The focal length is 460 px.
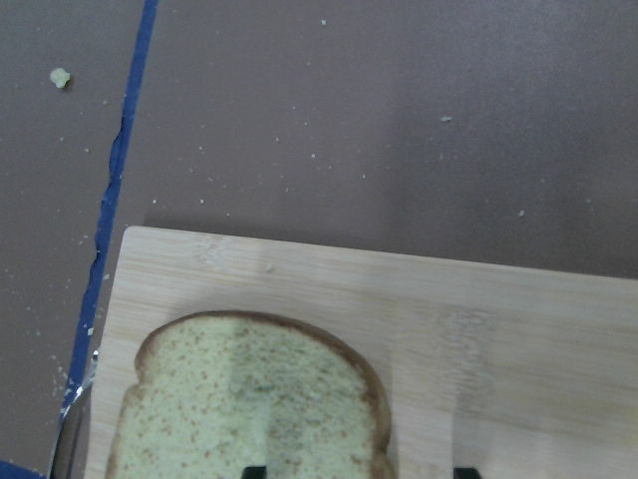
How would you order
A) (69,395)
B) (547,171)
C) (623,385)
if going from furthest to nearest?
(69,395) → (547,171) → (623,385)

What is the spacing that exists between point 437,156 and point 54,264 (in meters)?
0.212

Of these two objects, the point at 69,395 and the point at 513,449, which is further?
the point at 69,395

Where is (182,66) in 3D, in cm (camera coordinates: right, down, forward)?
(-7.5, -9.3, 25.1)

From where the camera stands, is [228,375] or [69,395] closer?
[228,375]

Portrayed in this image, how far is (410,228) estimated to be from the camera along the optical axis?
19.7 centimetres

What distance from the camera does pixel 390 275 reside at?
0.182m

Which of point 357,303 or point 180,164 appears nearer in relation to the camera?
point 357,303

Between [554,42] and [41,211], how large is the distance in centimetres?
27.7

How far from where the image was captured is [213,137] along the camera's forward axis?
23.7 centimetres

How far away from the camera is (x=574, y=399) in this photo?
0.510 feet

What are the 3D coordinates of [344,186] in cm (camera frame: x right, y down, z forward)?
(1.1, -2.4, 21.0)

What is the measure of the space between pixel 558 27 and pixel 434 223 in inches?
3.79

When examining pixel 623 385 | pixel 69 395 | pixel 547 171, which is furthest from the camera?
pixel 69 395

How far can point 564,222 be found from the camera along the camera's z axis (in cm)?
17.8

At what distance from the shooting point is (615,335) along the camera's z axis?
15.5 cm

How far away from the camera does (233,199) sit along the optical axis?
0.744ft

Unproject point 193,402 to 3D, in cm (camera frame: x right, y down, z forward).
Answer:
(-4.9, 6.3, 17.7)

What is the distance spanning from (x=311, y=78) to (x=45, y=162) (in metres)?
0.168

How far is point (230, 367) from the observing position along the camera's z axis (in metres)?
0.175

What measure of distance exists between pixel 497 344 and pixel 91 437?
0.182m

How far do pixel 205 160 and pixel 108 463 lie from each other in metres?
0.143

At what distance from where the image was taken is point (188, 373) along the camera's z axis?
0.590 ft
